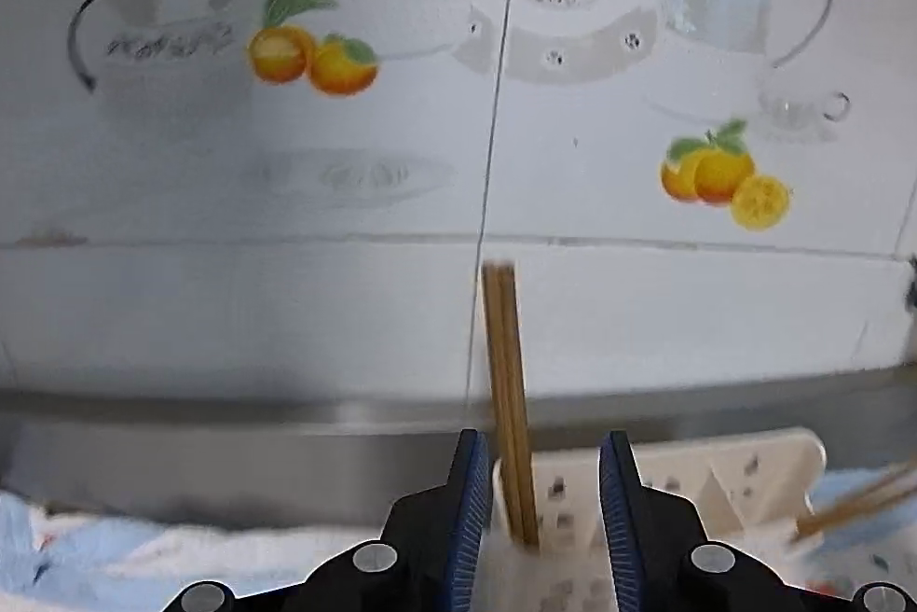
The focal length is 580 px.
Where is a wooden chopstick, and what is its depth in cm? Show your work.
Location: (498, 278)
Endpoints: (496, 263), (522, 544)
Size in the image = sqrt((522 - 496)^2 + (544 - 263)^2) = 282 px
Physical size: about 12.6 cm
Distance from the camera = focal length * physical size / size in the image = 580 * 12.6 / 282 = 25.9 cm
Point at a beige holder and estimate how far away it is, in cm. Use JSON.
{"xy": [544, 606], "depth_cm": 25.6}
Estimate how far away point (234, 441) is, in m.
0.305
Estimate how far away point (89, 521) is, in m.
0.292
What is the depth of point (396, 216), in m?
0.295
